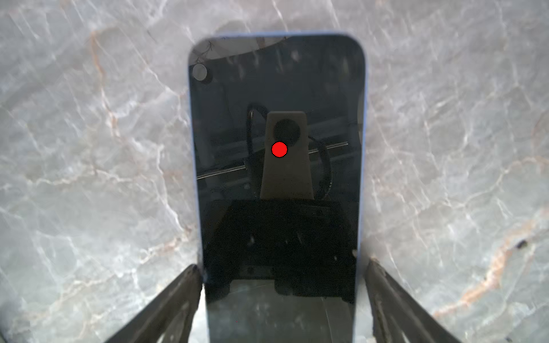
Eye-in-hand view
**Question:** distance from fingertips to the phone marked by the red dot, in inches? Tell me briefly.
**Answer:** About 2.3 inches straight-line.

